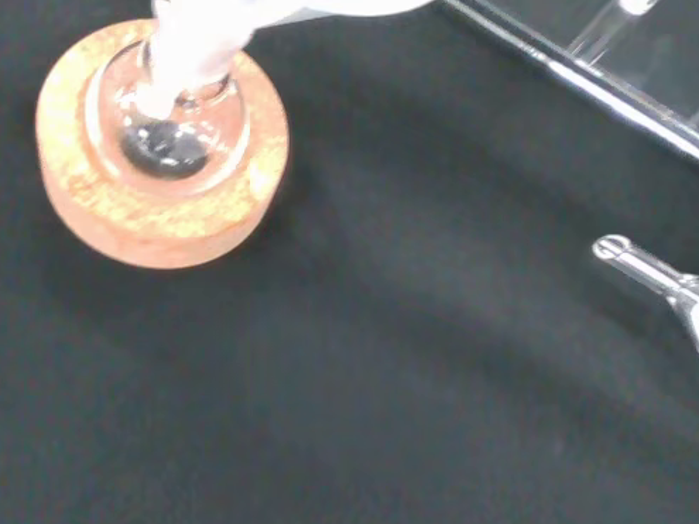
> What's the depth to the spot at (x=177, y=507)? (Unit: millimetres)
Approximately 276 mm.
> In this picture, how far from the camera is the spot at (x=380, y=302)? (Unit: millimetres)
That's 318 mm.
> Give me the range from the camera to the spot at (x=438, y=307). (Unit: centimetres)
Its depth is about 32.4 cm.
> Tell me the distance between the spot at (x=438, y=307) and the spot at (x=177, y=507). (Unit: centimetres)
About 11.7 cm apart.
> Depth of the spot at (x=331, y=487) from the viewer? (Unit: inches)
It's 11.5 in away.
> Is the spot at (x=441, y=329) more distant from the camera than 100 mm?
yes
